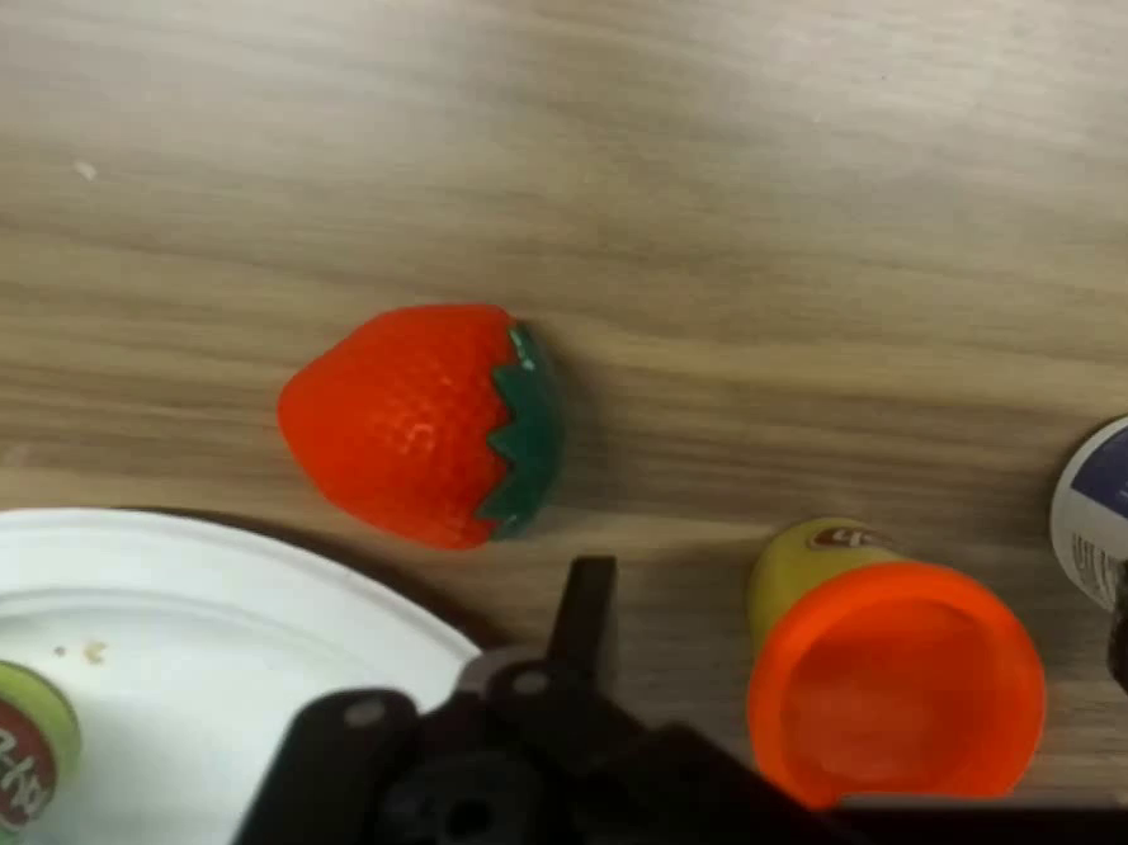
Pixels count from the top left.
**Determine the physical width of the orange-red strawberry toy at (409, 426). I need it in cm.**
4.7 cm

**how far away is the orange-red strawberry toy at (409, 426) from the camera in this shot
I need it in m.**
0.153 m

